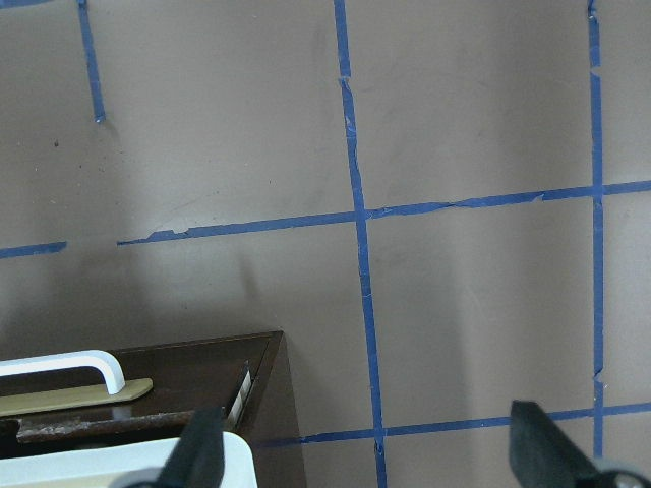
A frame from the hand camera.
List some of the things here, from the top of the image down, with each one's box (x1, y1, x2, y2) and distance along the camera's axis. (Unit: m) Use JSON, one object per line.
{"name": "dark brown wooden box", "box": [0, 331, 306, 488], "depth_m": 0.390}
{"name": "white plastic handle", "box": [0, 350, 125, 394], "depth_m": 0.377}

